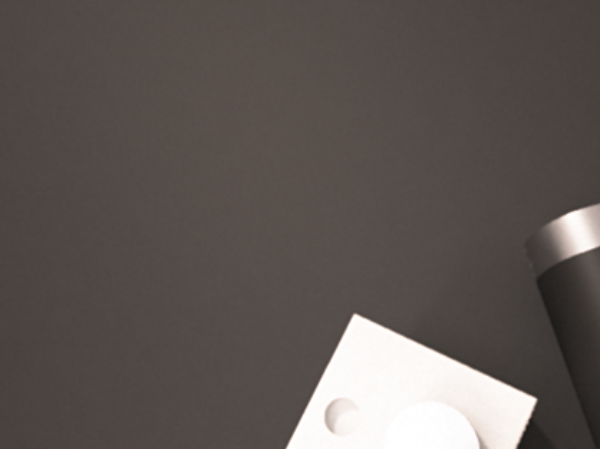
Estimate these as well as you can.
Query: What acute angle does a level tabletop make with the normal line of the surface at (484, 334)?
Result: 90°
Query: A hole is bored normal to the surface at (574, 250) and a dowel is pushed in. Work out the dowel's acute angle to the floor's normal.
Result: 24°
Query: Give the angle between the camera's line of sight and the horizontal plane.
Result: 60°
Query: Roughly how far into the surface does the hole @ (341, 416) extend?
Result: 0.005m
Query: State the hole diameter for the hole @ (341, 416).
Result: 0.012m
